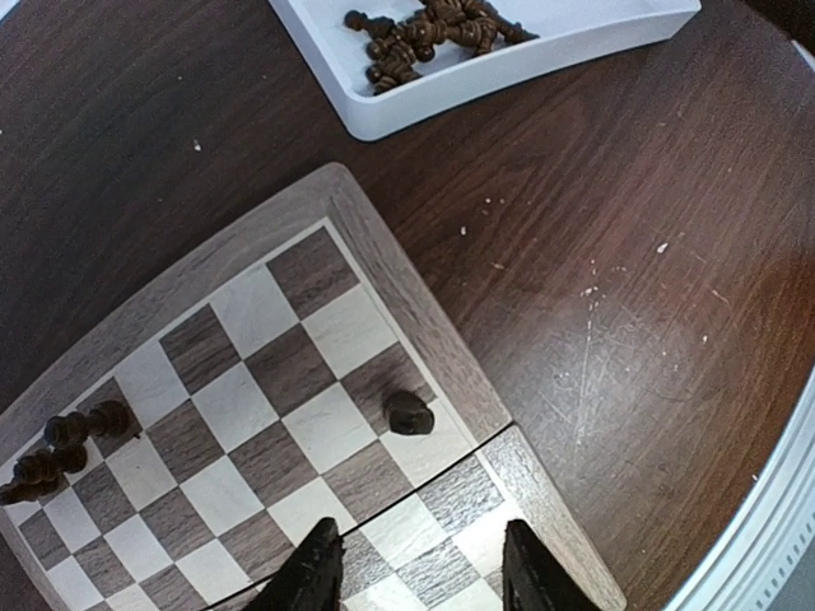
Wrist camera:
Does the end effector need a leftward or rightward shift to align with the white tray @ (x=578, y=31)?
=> right
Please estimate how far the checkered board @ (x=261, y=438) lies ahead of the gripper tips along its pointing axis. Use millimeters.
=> 71 millimeters
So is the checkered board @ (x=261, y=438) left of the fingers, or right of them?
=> left
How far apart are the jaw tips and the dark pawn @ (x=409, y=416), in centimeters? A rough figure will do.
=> 5 centimeters
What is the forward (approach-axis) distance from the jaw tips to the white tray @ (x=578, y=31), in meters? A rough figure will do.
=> 0.17 meters
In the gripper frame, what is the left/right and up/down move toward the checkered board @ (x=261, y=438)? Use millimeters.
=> 70 millimeters to the left / 31 millimeters down
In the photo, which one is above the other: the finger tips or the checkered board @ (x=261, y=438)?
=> the checkered board @ (x=261, y=438)
